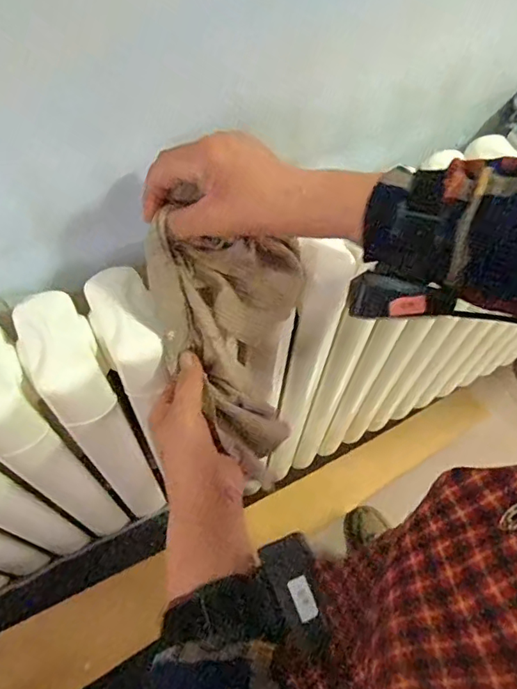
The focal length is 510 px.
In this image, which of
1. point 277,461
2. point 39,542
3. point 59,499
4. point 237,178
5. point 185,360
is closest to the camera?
point 237,178

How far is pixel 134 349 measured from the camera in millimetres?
407

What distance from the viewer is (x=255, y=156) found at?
350mm

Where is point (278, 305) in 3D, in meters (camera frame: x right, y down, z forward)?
(0.016, -0.033, 0.433)

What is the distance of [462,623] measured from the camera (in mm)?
212

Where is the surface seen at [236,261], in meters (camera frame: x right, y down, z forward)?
(-0.018, -0.067, 0.416)

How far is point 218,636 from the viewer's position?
0.309 metres

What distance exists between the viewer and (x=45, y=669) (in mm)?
596

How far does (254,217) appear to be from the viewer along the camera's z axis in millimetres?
350

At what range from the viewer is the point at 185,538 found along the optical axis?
338 millimetres

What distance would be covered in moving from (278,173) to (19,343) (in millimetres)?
242

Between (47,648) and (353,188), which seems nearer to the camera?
(353,188)

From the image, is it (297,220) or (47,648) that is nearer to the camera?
(297,220)

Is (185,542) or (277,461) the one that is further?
(277,461)

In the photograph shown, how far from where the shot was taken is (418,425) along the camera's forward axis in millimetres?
1320

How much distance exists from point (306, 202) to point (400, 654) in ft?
0.837

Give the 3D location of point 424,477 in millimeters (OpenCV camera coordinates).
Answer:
(406, 326, 1259)

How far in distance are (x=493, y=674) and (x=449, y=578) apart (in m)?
0.049

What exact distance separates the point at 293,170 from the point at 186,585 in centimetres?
28.4

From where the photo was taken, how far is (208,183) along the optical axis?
0.348 metres

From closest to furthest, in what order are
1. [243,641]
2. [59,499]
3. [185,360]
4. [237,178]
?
[243,641] < [237,178] < [185,360] < [59,499]

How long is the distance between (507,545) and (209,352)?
256 millimetres

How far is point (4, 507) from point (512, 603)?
497mm
